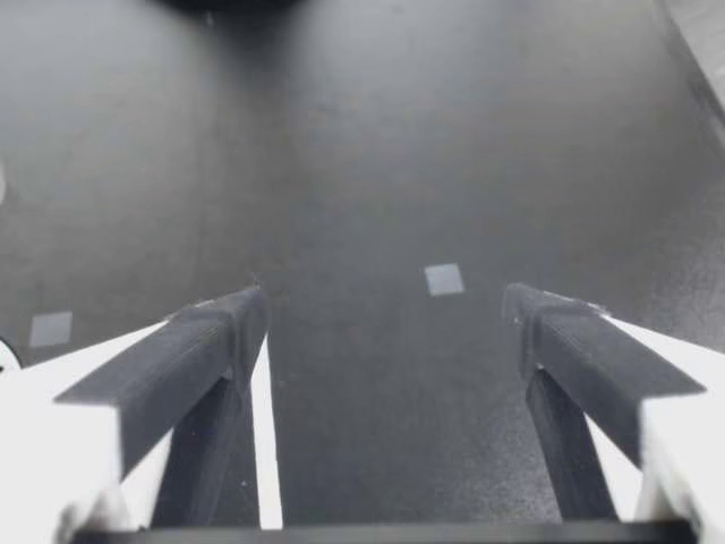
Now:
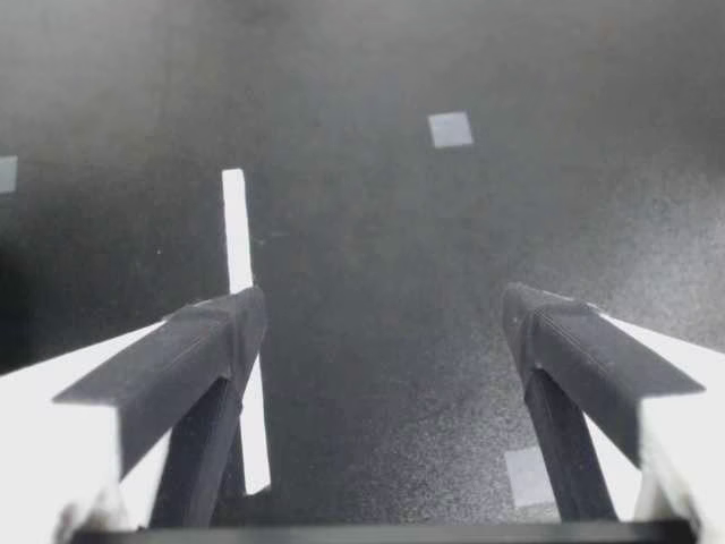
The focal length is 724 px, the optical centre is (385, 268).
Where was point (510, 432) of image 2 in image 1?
out of view
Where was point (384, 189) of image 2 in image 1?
[386, 330]
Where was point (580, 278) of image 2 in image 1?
hidden
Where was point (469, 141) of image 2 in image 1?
[460, 289]
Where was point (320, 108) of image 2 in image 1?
[332, 258]
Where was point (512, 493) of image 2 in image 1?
out of view
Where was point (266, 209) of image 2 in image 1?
[284, 346]
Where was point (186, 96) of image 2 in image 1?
[218, 247]
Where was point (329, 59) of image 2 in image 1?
[341, 216]
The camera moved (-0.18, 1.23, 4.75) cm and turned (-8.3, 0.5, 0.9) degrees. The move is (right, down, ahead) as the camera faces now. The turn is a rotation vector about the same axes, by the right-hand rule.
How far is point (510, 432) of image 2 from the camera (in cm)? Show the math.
In image 1: out of view, so can't triangulate
Depth: about 27.5 cm
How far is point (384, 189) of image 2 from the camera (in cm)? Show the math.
In image 1: (386, 330)
Lens distortion: small
With the camera's turn undone = (386, 330) rotated by (8.3, -0.5, -0.9) degrees = (380, 225)
Shift in y = 225 - 189 = 36 px
Pixels from centre = 225 - 268 = -43 px
Depth = (focal length * move down - pixels from centre * move ahead) / shift = (724 * 1.23 - (-43) * 4.75) / 36 = (890.52 - (-204.25)) / 36 = 1094.77 / 36 = 30.4 cm
